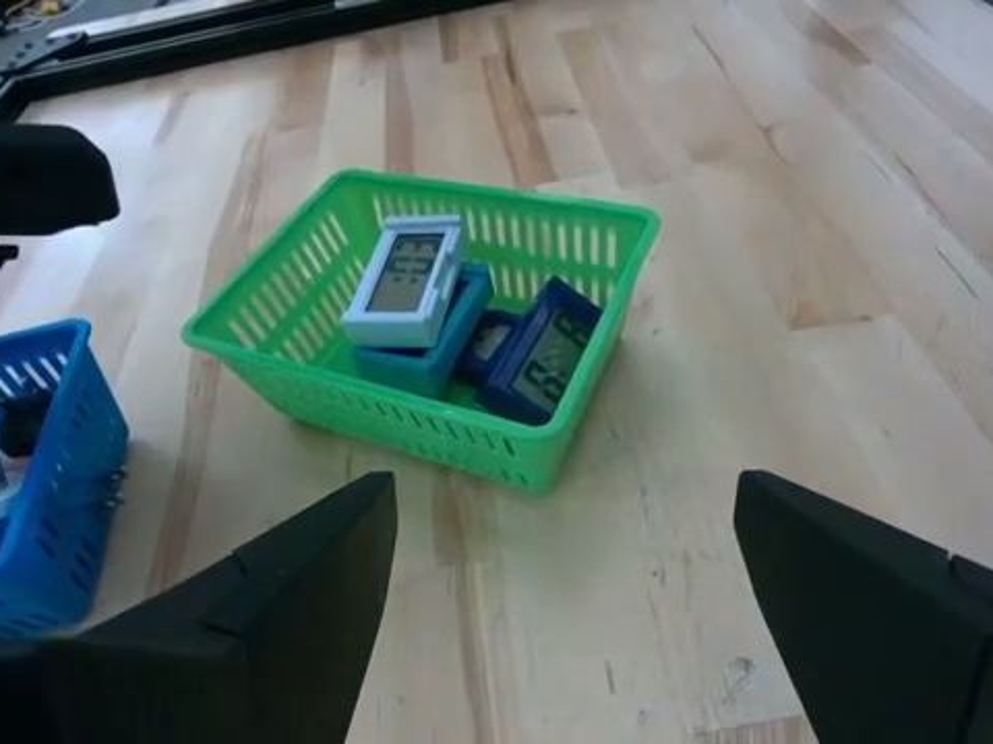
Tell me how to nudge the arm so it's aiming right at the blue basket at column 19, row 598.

Left by 6.4 inches, down by 3.1 inches.

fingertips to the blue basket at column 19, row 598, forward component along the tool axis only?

2.8 inches.

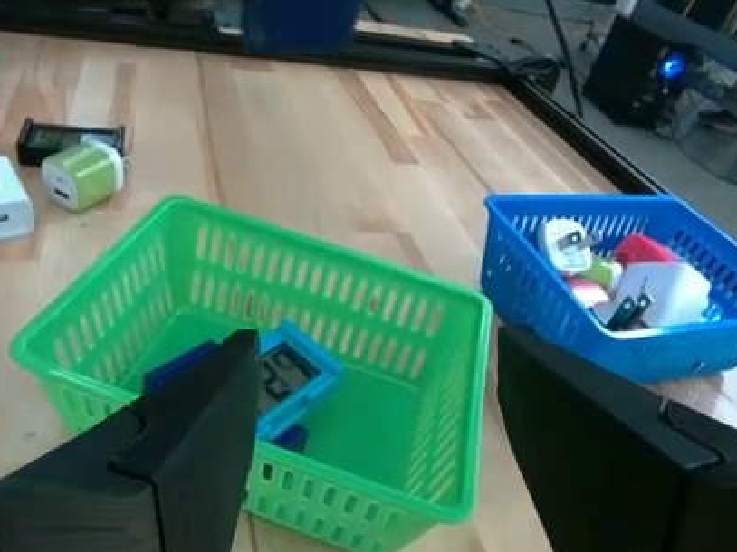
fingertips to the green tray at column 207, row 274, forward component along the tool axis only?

6.6 inches.

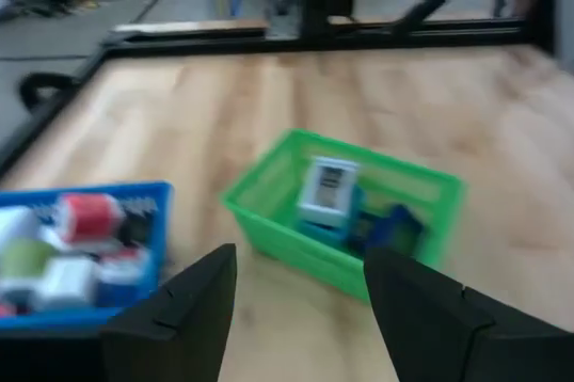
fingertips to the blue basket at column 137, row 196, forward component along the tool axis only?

6.1 inches.

